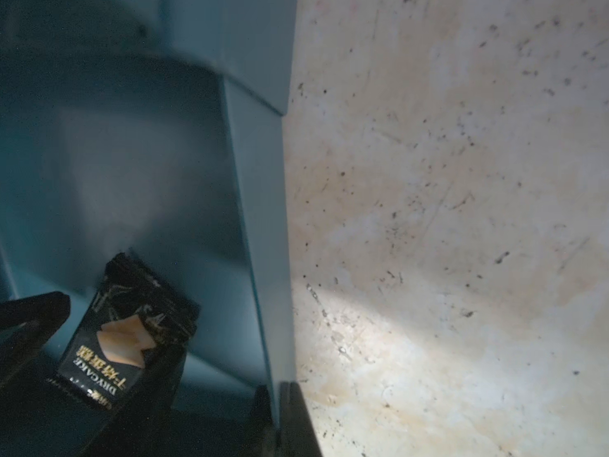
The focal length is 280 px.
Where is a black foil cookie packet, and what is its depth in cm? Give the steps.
Position in the image: (139, 317)
Edges: (97, 407), (160, 278)
Size in the image = √((160 − 97)² + (407 − 278)²) = 144 px
True size ≈ 6.9 cm
Depth = focal length × true size ÷ size in the image = 280 × 6.9 ÷ 144 = 13.4 cm
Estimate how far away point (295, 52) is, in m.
0.10
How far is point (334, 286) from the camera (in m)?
0.12
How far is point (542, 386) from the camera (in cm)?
10.9
